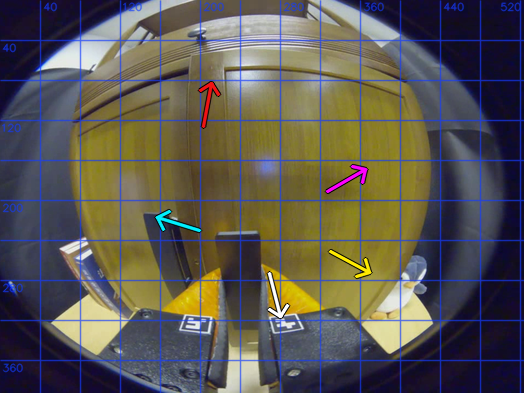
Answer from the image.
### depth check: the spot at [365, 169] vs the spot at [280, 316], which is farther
The spot at [365, 169].

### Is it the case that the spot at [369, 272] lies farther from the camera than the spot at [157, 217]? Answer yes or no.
Yes.

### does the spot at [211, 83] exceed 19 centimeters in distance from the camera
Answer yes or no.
No.

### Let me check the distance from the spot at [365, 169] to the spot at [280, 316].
16.4 centimeters.

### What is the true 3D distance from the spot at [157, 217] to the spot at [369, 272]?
27.6 centimeters.

